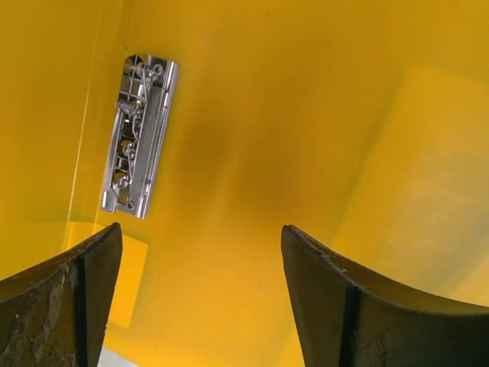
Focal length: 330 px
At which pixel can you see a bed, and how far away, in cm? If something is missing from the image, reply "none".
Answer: none
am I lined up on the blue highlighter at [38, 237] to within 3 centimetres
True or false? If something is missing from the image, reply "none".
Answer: none
